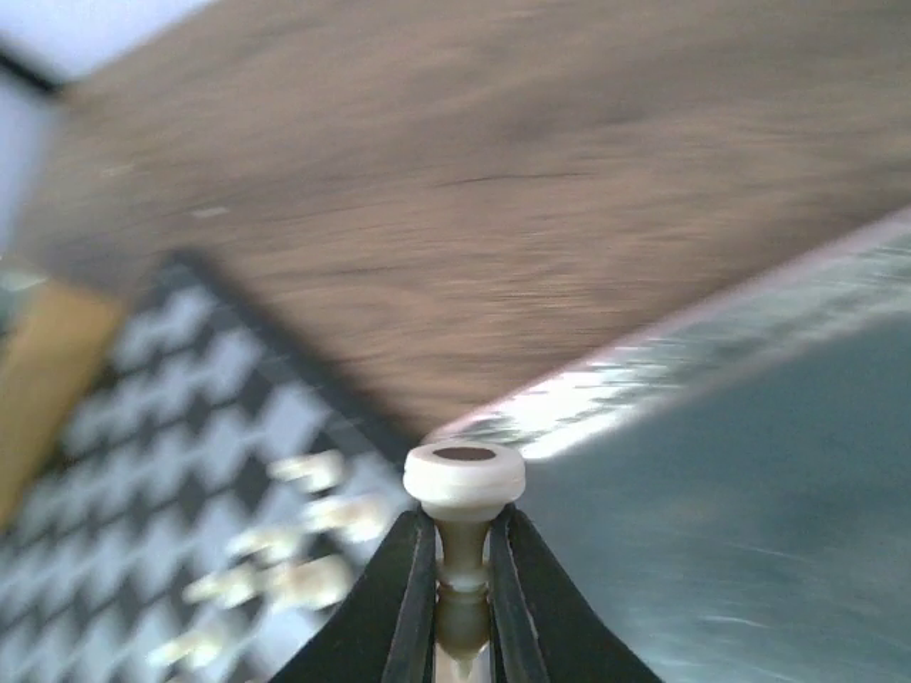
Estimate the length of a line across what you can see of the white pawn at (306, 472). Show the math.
Actual size ≈ 1.6 cm
Edges: (304, 456), (310, 491)
Size in the image = √((310 - 304)² + (491 - 456)²) = 36 px
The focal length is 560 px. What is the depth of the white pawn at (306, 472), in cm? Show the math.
Distance = focal length × actual size / size in the image = 560 × 1.6 / 36 = 24.9 cm
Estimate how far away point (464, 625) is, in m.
0.084
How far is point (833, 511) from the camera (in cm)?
15.5
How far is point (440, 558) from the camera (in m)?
0.086
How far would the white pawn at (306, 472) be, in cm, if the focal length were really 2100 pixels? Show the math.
Distance = focal length × actual size / size in the image = 2100 × 1.6 / 36 = 93.3 cm
